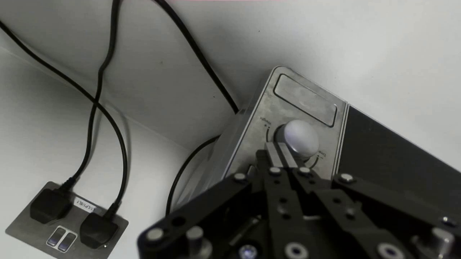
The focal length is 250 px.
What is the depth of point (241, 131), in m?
0.183
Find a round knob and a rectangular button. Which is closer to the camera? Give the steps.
Round knob: pixel (296, 133), depth ≈ 18.0 cm
Rectangular button: pixel (59, 231), depth ≈ 37.4 cm
Comparison: 18.0 < 37.4
Closer: round knob
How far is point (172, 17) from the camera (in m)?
0.250
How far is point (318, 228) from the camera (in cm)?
9.2
